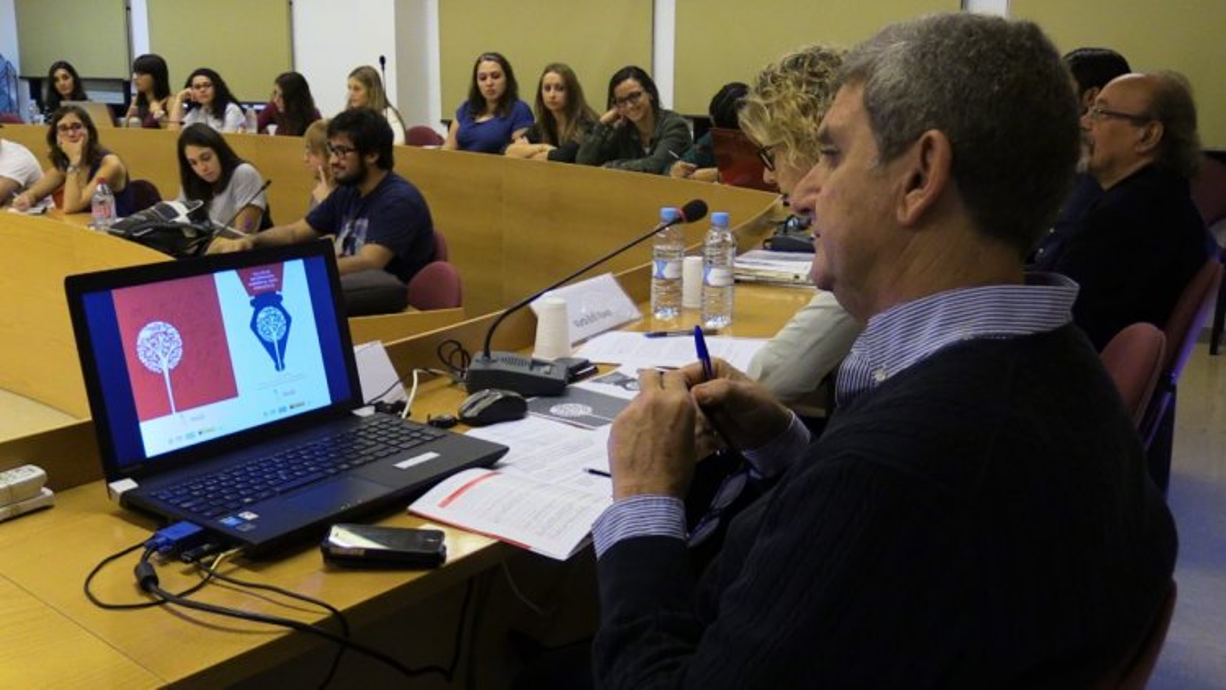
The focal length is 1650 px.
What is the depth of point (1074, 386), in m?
1.245
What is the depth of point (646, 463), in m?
1.472
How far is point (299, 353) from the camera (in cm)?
177.1
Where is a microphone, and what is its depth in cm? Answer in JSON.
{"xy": [543, 370], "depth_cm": 205.8}
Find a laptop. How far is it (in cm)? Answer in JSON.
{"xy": [244, 398], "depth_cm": 171.0}
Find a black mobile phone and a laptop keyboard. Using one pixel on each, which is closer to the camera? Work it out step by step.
Black mobile phone: pixel (383, 546), depth ≈ 151.4 cm
Laptop keyboard: pixel (298, 465), depth ≈ 167.1 cm
Compare the depths: 151.4 < 167.1
Answer: black mobile phone
